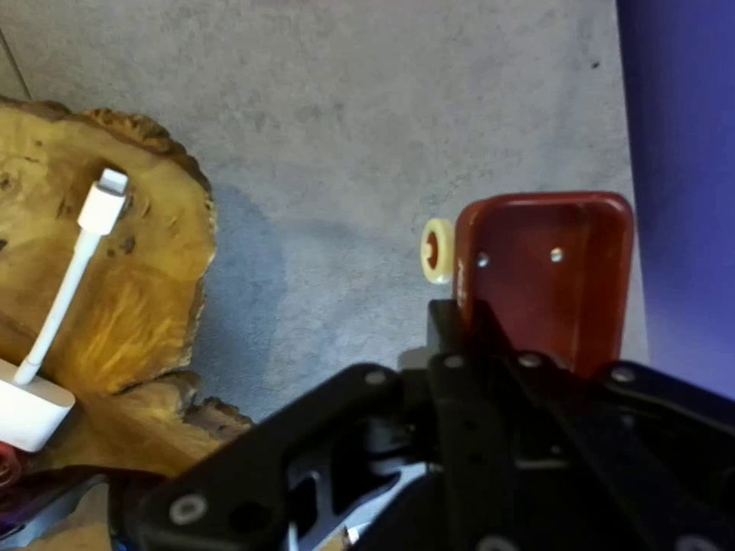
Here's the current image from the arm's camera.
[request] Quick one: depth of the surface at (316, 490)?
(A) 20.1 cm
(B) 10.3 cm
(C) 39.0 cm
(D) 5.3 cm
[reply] (B)
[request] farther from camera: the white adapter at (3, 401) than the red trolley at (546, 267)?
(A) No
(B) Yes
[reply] (B)
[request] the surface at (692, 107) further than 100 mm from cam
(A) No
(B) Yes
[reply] (B)
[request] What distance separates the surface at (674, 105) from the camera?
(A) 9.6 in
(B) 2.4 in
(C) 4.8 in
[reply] (A)
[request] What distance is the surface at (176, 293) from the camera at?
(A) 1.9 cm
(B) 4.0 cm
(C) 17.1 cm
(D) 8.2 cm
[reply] (C)
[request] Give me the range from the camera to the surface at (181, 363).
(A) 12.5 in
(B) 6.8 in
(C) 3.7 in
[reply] (B)
